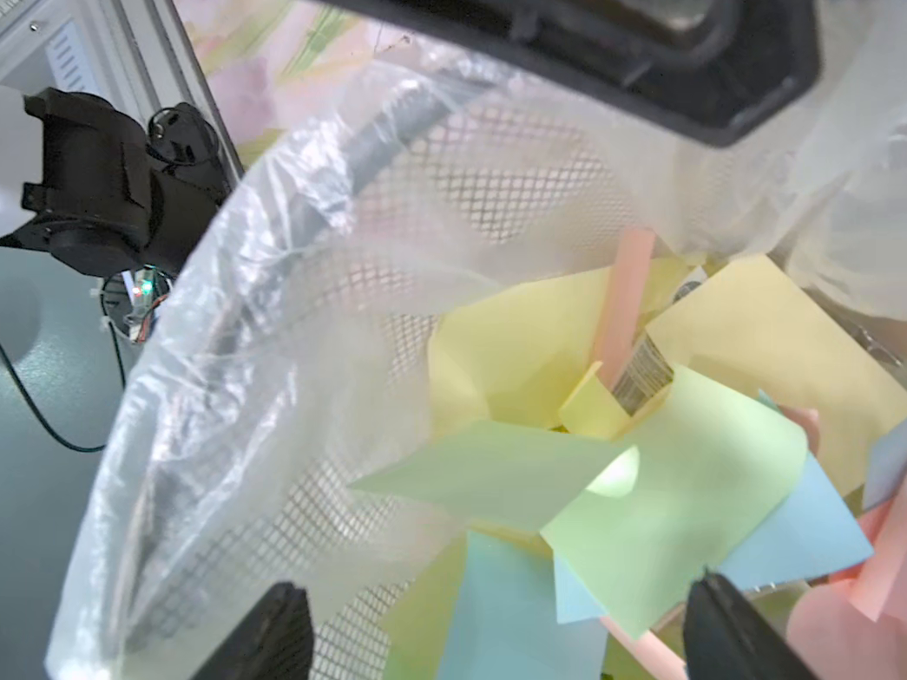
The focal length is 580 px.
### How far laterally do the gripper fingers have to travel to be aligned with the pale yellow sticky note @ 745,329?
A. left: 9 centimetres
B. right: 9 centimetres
B.

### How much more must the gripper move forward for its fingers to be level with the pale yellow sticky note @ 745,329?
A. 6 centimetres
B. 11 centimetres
B.

